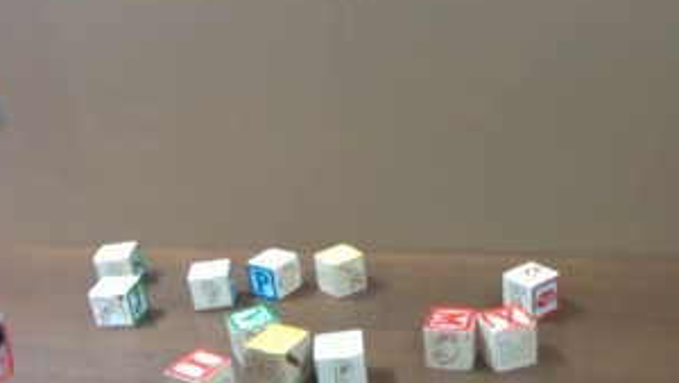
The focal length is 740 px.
**Question:** What depth does the camera see the point at column 388, row 121 at? Use millimetres. Tell me briefly.
**Answer:** It's about 626 millimeters away.

**Question:** Find which of the point at column 333, row 62 and the point at column 372, row 368 lies farther from the camera. Tell me briefly.
**Answer:** The point at column 333, row 62, I'd say.

**Question:** How far is the point at column 668, row 282 from where the picture was taken? Use millimetres. Tell me briefly.
**Answer:** Maybe 533 millimeters.

**Question:** Figure out whether the point at column 157, row 209 or the point at column 490, row 291 is nearer the camera. Tell me briefly.
**Answer:** the point at column 490, row 291

**Question:** Give me the range from the camera to the point at column 139, row 347. Use millimetres. Tell me briefly.
**Answer:** The point at column 139, row 347 sits about 547 millimeters away.

**Question:** Give an estimate of the distance between the point at column 157, row 209 and the point at column 388, row 121. Use millimetres. Tell me briefly.
**Answer:** Roughly 251 millimeters.

